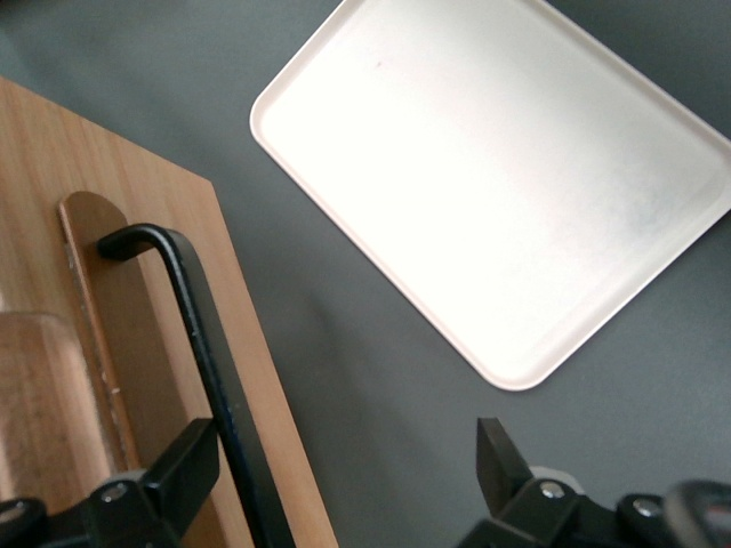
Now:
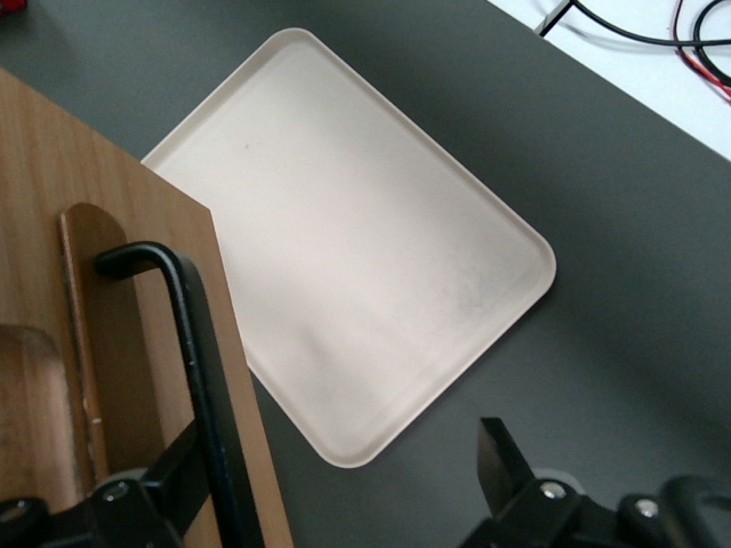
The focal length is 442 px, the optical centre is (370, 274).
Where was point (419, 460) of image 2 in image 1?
[589, 382]
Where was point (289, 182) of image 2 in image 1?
[430, 99]
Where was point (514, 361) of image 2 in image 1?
[694, 279]
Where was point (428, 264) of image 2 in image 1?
[593, 180]
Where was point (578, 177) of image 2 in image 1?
out of view
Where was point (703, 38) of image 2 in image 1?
out of view
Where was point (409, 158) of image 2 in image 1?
[566, 65]
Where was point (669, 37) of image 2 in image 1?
out of view
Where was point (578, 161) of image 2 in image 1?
out of view
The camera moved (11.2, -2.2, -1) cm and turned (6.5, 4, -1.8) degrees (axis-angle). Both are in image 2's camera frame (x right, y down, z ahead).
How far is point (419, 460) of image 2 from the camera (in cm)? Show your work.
Match in image 1: (589, 382)
Lens distortion: small
Without the rotation = (589, 382) rotated by (-6.5, -4, 1.8) degrees = (554, 439)
Disparity in x = 554 - 419 = 135 px
Pixels from centre = 554 - 370 = 184 px
Depth = (focal length * move right - pixels from centre * move ahead) / disparity = (442 * 11.2 - 184 * (-1)) / 135 = (4950.4 - (-184)) / 135 = 5134.4 / 135 = 38.0 cm
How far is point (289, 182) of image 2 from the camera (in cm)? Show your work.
Match in image 1: (430, 99)
Lens distortion: small
Without the rotation = (430, 99) rotated by (-6.5, -4, 1.8) degrees = (402, 157)
Disparity in x = 402 - 289 = 113 px
Pixels from centre = 402 - 370 = 32 px
Depth = (focal length * move right - pixels from centre * move ahead) / disparity = (442 * 11.2 - 32 * (-1)) / 113 = (4950.4 - (-32)) / 113 = 4982.4 / 113 = 44.1 cm
